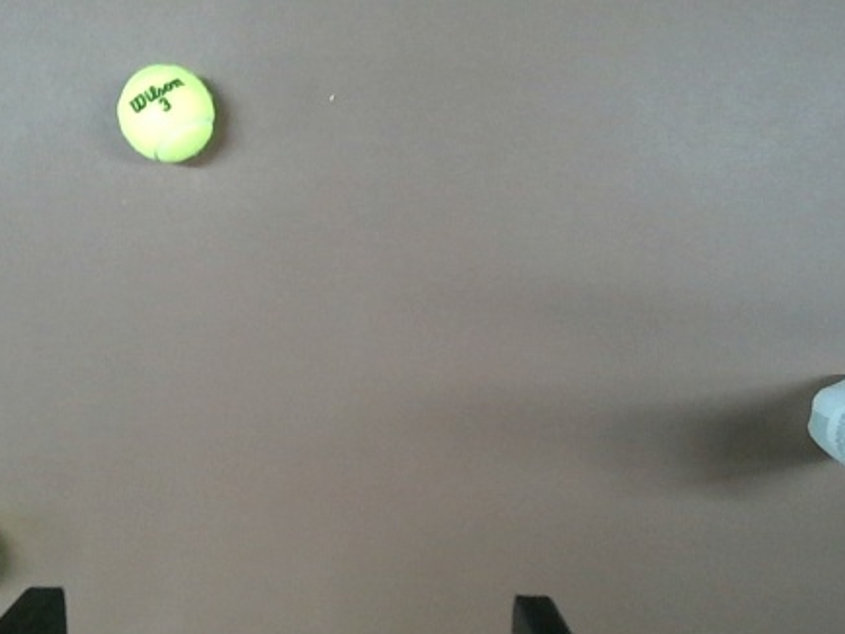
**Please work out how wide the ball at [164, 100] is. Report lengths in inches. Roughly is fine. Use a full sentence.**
The ball at [164, 100] has a width of 3 inches.

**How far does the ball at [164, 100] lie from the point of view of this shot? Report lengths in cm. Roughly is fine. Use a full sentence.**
In this image, the depth of the ball at [164, 100] is roughly 52 centimetres.

